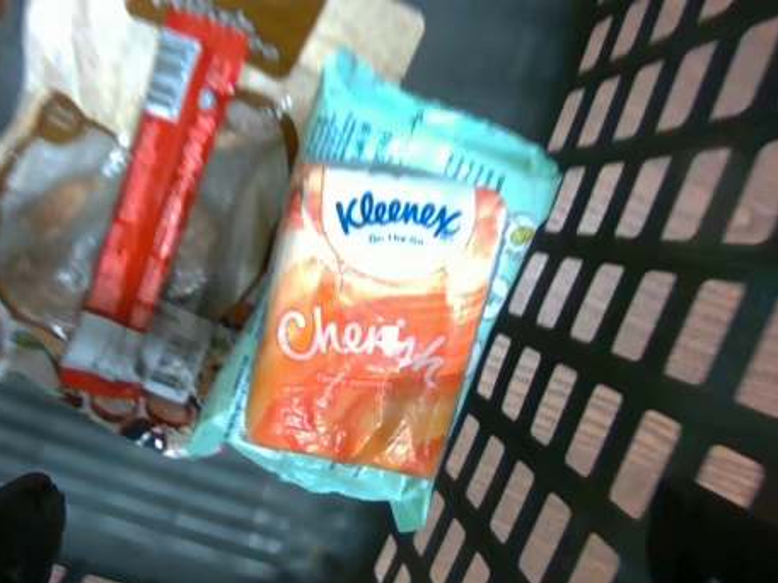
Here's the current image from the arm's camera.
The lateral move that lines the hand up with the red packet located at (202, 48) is 5.6 cm to the left.
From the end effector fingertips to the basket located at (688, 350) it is 9.9 cm.
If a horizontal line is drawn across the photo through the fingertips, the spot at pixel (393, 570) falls below it.
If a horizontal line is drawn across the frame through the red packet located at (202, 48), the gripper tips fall below it.
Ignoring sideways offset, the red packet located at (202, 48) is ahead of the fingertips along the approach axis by 16.8 cm.
